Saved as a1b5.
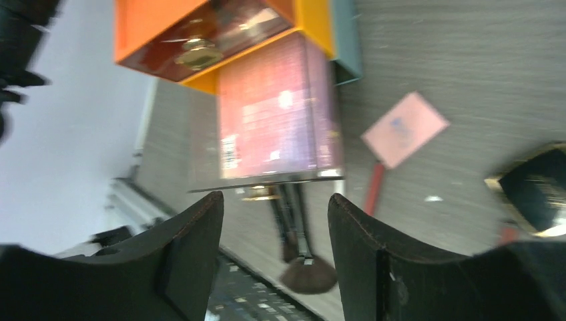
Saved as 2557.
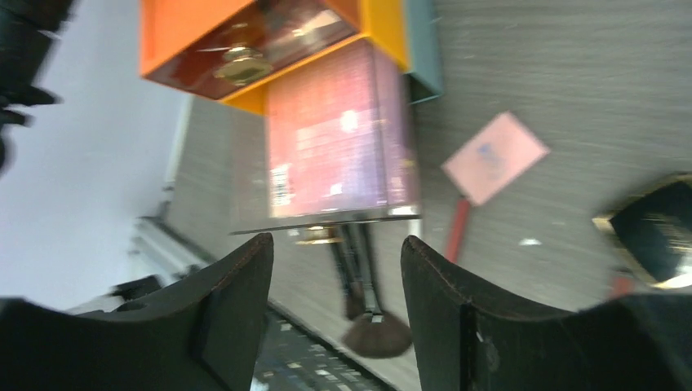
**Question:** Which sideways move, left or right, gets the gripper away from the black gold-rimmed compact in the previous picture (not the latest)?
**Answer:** left

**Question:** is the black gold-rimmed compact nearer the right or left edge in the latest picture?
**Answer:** right

